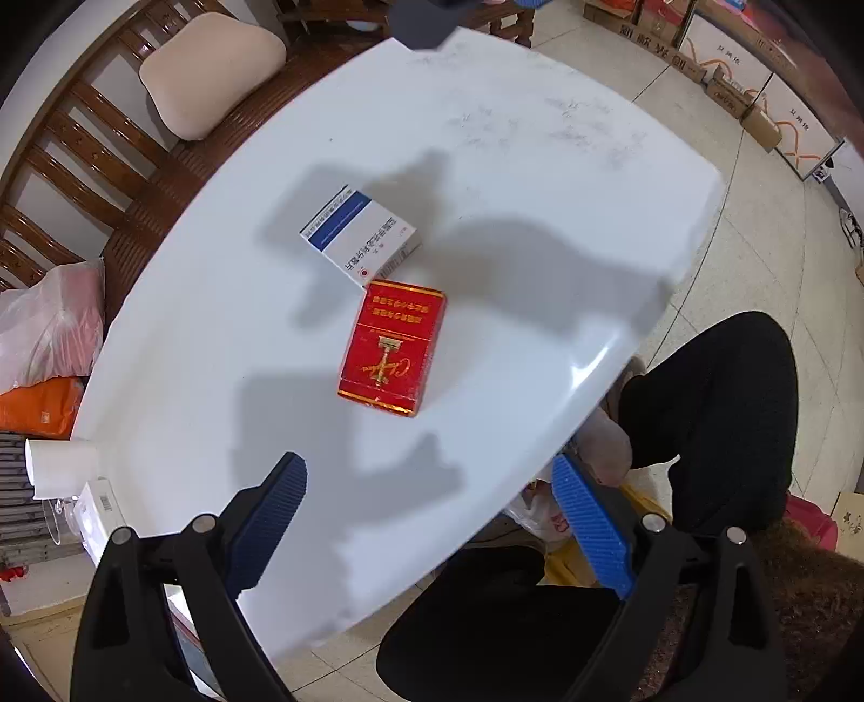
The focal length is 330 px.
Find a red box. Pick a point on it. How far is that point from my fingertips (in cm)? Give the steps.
Where the fingertips would meet: at (427, 450), depth ≈ 13.1 cm
Red box: at (388, 357), depth ≈ 22.0 cm
Forward = object depth - fingertip depth = 22.0 - 13.1 = 8.9 cm
Right of the fingertips ≈ -2.6 cm
Down from the fingertips ≈ -3.9 cm
Straight-line distance = sqrt(forward^2 + right^2 + down^2) = sqrt(8.9^2 + (-2.6)^2 + (-3.9)^2) = 10.1 cm
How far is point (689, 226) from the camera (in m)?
0.222
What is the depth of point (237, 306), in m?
0.271
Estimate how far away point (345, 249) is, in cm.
23.8
